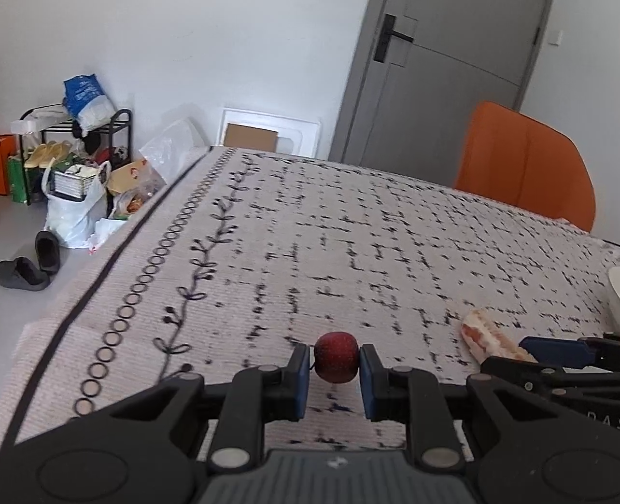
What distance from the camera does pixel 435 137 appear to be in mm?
1641

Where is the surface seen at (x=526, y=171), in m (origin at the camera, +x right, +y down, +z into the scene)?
(0.544, -0.213, 0.780)

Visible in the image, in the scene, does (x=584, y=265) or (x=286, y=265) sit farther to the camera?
(x=584, y=265)

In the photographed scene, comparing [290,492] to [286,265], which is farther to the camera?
[286,265]

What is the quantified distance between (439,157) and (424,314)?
5.407 feet

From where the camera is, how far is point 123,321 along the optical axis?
0.595 ft

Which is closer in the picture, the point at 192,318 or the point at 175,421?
the point at 175,421

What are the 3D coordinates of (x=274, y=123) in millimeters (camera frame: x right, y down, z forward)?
(-170, -601, 1610)

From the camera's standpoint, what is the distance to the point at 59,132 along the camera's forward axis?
140.4 cm

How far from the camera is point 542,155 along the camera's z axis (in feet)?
2.516

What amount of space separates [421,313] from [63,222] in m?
1.586

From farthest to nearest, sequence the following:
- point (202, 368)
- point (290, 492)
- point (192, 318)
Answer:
point (192, 318) → point (202, 368) → point (290, 492)

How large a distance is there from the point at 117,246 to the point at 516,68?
1915 mm

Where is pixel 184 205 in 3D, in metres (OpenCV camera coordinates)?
(-0.112, -0.041, 0.305)

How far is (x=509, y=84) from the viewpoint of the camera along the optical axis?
1.476 meters

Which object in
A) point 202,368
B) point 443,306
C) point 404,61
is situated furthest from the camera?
point 404,61

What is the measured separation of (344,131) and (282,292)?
5.056ft

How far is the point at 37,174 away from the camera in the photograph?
148.5 centimetres

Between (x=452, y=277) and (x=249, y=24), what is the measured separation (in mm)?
1567

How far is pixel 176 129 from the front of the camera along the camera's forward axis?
57.77 inches

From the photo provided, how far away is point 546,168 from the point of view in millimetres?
772

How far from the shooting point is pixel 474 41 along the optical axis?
4.510ft

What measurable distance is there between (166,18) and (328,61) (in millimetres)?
806
